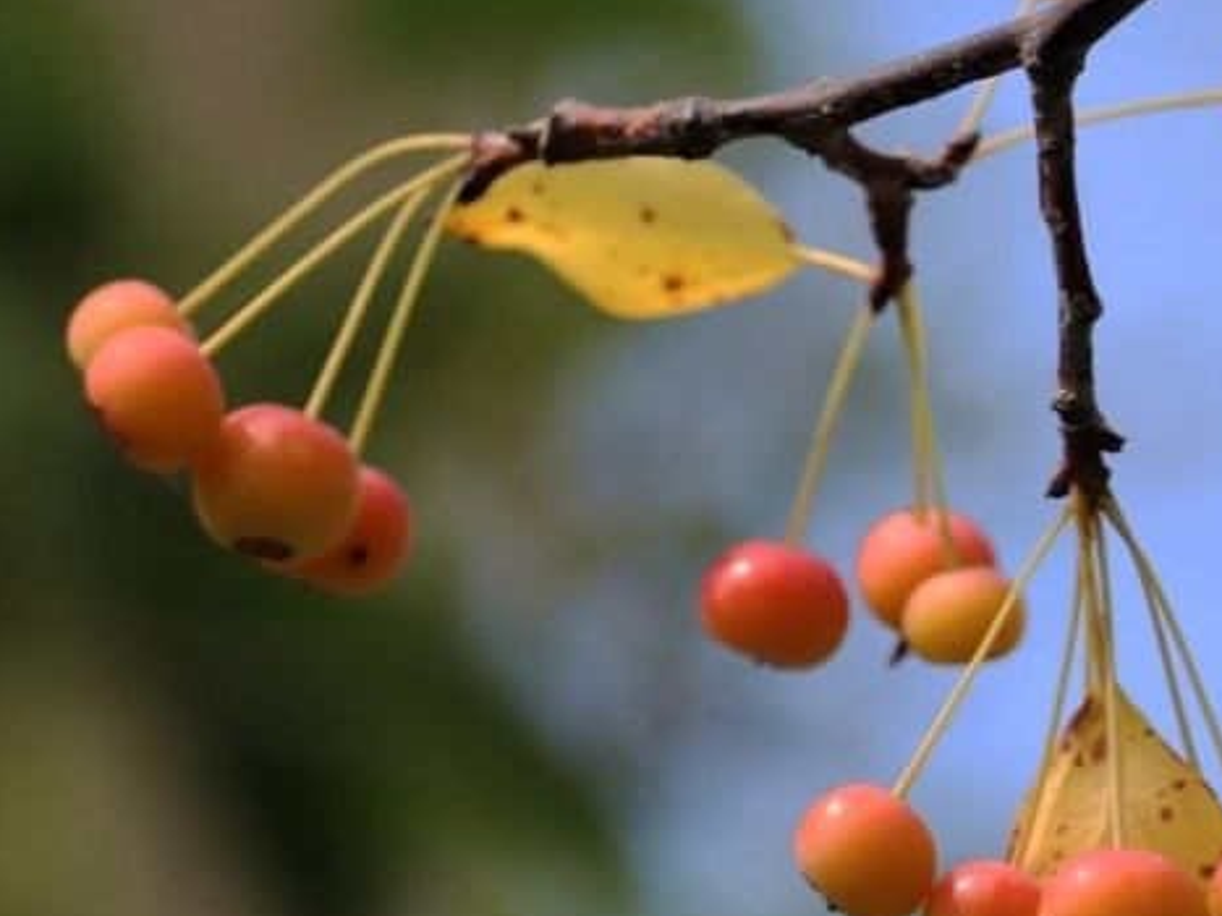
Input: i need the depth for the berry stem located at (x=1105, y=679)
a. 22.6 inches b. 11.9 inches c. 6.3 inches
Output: b.
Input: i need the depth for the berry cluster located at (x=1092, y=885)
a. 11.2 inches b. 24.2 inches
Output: a.
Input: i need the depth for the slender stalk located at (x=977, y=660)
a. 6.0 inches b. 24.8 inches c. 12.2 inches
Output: c.
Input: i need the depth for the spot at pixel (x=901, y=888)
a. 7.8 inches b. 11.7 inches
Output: b.
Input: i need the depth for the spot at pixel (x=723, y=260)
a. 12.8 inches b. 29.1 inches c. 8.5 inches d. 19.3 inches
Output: a.
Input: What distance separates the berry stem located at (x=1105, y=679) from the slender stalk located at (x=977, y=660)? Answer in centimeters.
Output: 1.2 centimeters
